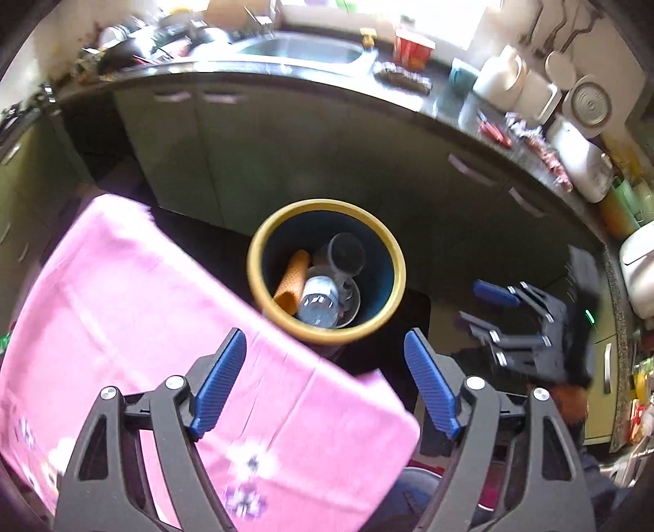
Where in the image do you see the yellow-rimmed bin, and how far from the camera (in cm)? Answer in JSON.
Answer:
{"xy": [327, 205], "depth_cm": 40.5}

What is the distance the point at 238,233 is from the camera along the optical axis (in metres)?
1.02

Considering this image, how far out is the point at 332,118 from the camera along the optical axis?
47.4cm

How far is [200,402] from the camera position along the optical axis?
66 mm

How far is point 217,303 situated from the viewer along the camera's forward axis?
25.3 cm

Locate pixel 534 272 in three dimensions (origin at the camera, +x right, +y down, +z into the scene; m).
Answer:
(0.734, 0.015, 0.654)

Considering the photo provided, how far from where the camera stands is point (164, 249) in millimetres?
269

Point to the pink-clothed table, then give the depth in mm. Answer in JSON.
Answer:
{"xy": [123, 307], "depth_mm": 227}

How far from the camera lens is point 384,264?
408mm

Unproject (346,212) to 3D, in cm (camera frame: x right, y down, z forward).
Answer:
(3.6, -9.3, 41.4)

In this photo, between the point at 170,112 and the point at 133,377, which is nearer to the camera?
the point at 133,377

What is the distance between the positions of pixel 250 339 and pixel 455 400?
0.21 metres

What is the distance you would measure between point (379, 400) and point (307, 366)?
84mm

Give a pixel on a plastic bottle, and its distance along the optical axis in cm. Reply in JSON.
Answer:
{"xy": [319, 301], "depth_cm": 35.6}

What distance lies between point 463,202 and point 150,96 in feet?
3.04

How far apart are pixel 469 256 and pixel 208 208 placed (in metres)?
0.97

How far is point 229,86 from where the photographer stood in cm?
44.1

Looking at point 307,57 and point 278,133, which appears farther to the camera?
point 307,57

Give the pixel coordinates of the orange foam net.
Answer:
(292, 278)

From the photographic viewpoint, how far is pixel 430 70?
61.3cm

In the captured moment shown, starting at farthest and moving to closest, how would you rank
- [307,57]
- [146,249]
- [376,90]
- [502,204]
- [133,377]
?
[307,57], [502,204], [376,90], [146,249], [133,377]

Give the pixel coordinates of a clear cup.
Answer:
[346, 254]
